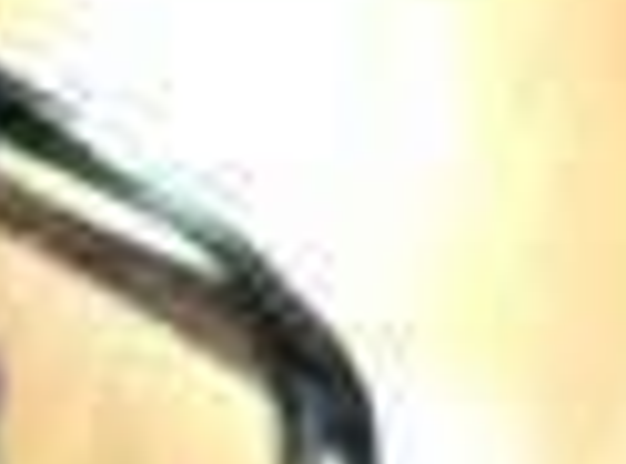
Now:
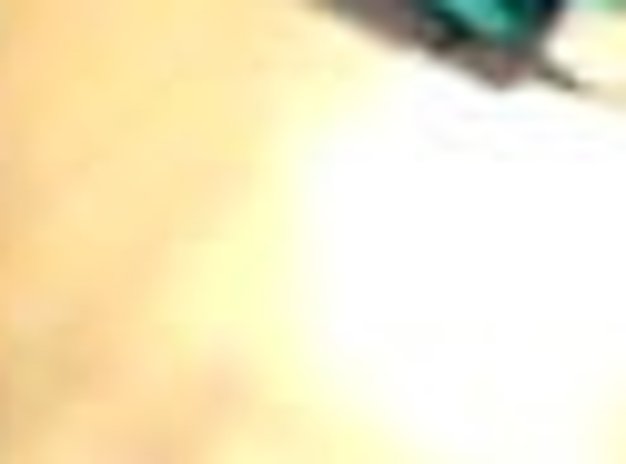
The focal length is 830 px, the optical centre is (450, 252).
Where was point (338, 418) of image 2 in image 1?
out of view
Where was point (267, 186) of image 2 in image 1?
out of view
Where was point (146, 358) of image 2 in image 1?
out of view
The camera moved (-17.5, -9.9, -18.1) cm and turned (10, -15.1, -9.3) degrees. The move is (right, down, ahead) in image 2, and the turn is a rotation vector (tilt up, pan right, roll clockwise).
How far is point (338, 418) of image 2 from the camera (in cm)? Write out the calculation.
In image 1: out of view, so can't triangulate
Depth by eye ≈ 26.2 cm
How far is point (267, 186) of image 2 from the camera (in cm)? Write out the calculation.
In image 1: out of view, so can't triangulate
Depth by eye ≈ 28.7 cm
